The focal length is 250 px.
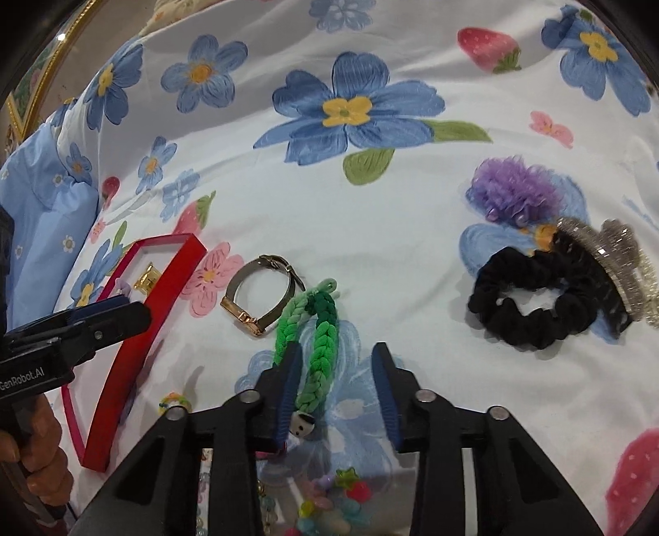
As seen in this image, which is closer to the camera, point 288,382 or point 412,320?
point 288,382

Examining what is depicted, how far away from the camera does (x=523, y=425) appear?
0.087 metres

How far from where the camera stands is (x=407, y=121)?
27.3 centimetres

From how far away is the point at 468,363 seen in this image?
0.382ft

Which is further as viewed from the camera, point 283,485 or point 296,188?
point 296,188

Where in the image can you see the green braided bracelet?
(317, 342)

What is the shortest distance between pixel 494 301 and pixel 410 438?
0.290 feet

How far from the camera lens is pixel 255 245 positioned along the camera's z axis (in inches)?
8.67

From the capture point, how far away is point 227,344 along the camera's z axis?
17.0cm

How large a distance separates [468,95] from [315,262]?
0.348 m

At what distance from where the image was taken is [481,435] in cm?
6.1

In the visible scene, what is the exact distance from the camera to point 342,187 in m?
0.225

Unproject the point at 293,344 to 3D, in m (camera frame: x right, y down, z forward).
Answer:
(-0.019, 0.029, 0.115)

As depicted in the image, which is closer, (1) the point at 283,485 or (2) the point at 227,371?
(1) the point at 283,485

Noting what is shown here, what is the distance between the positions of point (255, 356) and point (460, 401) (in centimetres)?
12.7

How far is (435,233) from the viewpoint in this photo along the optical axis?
169 mm

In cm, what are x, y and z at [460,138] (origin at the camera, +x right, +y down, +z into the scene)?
(14.4, -16.6, 23.1)

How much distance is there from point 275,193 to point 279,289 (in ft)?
0.405
